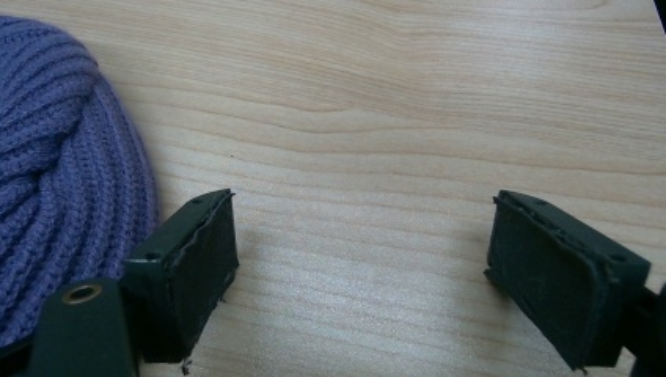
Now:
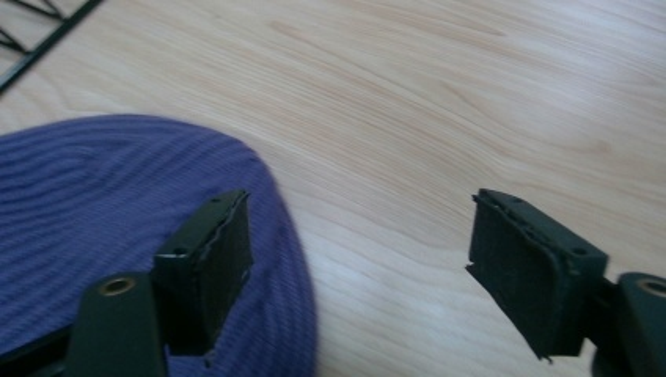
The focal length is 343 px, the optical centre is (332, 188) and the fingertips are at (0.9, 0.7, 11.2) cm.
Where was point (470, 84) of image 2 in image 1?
out of view
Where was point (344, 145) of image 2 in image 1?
[204, 32]
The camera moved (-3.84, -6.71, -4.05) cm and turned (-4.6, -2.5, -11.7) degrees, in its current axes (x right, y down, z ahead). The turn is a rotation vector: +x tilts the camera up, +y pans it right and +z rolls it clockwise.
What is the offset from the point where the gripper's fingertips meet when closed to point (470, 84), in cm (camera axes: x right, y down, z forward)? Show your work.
Same point in image 1: out of view, so can't triangulate
Depth by eye ~ 20.6 cm
Right of the camera = (x - centre x) * depth / focal length = (470 - 332) * 20.6 / 343 = 8.3 cm
Down from the camera = (y - centre y) * depth / focal length = (84 - 188) * 20.6 / 343 = -6.2 cm
From the fingertips = (right, down, depth) - fingertips = (8.3, -6.2, 20.6) - (0.9, 0.7, 11.2) = (7.4, -6.9, 9.4) cm
Between the fingers? no
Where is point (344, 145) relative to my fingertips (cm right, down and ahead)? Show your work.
Same point in image 1: (204, 32)
Lens distortion: small
Without the rotation = (204, 32) rotated by (4.6, 2.5, 11.7) degrees = (253, -22)
Parallax in y = -22 - 145 = -167 px
Pixels from centre = -22 - 188 = -210 px
Depth = (focal length * move down - pixels from centre * move ahead) / parallax = (343 * (-6.71) - (-210) * (-4.05)) / (-167) = (-2301.53 - 850.5) / (-167) = -3152.03 / (-167) = 18.9 cm
Right of the camera = (x - centre x) * depth / focal length = (344 - 332) * 18.9 / 343 = 0.7 cm
Down from the camera = (y - centre y) * depth / focal length = (145 - 188) * 18.9 / 343 = -2.4 cm
From the fingertips = (right, down, depth) - fingertips = (0.7, -2.4, 18.9) - (0.9, 0.7, 11.2) = (-0.2, -3.1, 7.7) cm
Between the fingers? no
